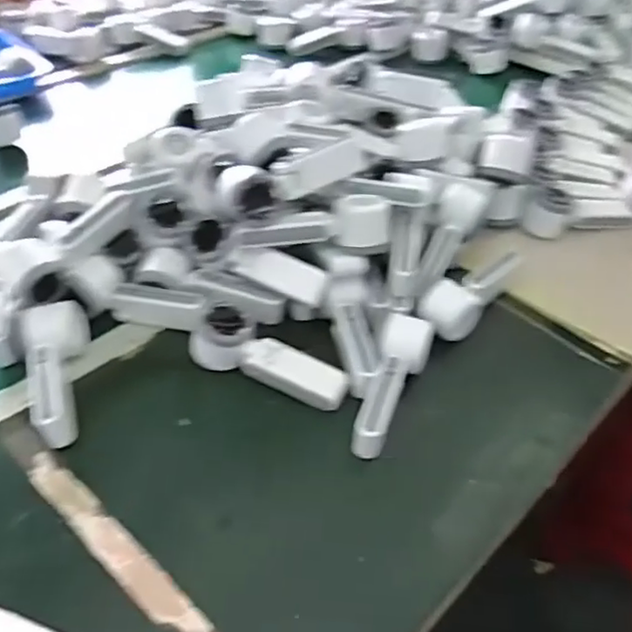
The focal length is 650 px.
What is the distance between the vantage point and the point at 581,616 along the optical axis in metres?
1.248

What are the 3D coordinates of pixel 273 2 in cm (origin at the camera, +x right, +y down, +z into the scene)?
(-9.5, -69.7, 146.2)

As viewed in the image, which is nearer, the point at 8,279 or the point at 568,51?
the point at 8,279

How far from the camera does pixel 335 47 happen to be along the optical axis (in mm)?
1396

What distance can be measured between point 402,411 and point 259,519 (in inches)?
7.28

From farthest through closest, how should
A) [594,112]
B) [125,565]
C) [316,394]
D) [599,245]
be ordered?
1. [594,112]
2. [599,245]
3. [316,394]
4. [125,565]

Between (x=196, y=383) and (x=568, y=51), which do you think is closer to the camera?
(x=196, y=383)

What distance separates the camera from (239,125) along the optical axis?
74.6cm

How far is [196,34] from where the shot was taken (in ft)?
4.606

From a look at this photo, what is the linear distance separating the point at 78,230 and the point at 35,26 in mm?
883

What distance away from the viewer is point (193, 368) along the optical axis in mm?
689

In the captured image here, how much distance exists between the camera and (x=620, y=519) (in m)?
1.235

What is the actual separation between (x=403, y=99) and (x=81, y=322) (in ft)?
1.904

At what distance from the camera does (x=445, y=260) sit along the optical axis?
2.525ft

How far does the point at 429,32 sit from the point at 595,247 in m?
0.651

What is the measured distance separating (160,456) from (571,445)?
1.312 ft

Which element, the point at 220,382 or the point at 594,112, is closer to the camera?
the point at 220,382

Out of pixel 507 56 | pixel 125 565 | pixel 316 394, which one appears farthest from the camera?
pixel 507 56

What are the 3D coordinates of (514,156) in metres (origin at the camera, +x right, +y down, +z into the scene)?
(0.258, -0.207, 0.857)

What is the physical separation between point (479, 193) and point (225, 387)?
38.6 centimetres

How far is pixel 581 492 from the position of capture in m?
1.287

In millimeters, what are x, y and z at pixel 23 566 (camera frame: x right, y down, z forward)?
(-228, 196, 503)

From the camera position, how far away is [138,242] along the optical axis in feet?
2.516
